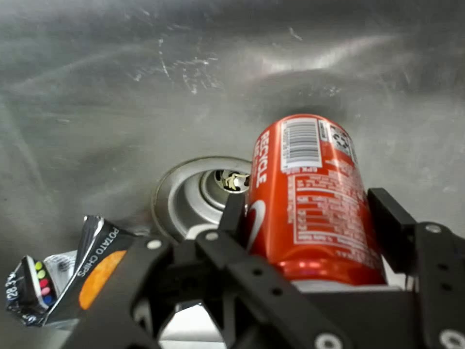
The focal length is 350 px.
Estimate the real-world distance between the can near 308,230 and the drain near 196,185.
18.8cm
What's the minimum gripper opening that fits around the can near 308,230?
5.1cm
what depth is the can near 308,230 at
12.4cm
